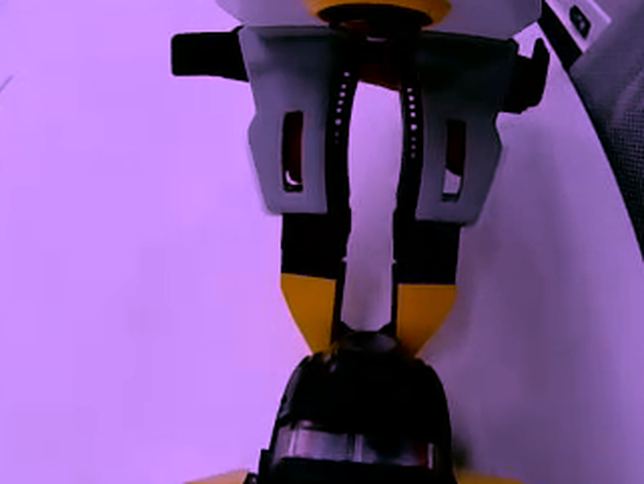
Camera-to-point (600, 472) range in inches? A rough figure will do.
5 inches
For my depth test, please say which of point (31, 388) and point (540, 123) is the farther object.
Point (540, 123)
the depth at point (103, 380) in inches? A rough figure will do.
7 inches
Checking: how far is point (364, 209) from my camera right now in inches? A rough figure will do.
9 inches
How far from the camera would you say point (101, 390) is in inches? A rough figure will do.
7 inches
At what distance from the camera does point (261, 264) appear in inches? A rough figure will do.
8 inches
